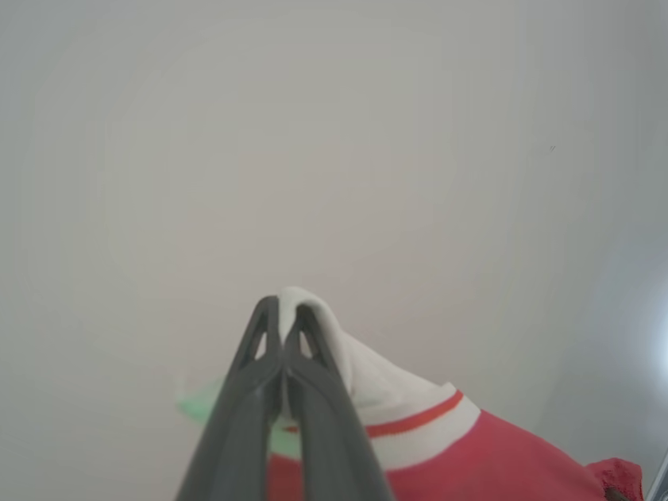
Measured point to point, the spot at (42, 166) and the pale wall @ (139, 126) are 5.8 cm apart.
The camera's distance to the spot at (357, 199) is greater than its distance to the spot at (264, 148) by 4.9 cm.
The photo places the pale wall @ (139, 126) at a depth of 22.0 cm.
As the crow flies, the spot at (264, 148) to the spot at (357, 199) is 8.7 cm.
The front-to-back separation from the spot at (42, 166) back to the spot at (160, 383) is 5.4 cm.
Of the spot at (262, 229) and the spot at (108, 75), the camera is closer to the spot at (108, 75).
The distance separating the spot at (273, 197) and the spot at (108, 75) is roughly 12.6 cm.
